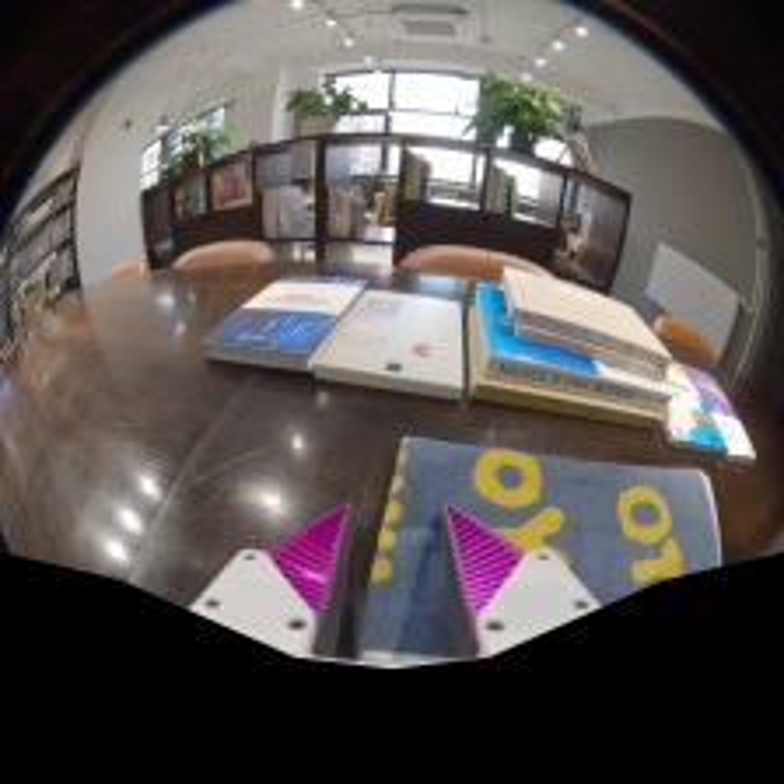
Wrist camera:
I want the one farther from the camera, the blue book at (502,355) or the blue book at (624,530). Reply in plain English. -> From the camera's viewpoint, the farther of the blue book at (502,355) and the blue book at (624,530) is the blue book at (502,355).
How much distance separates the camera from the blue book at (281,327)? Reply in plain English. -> The camera is separated from the blue book at (281,327) by 33.3 cm.
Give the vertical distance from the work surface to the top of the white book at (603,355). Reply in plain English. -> The top of the white book at (603,355) is 6.4 cm above the work surface.
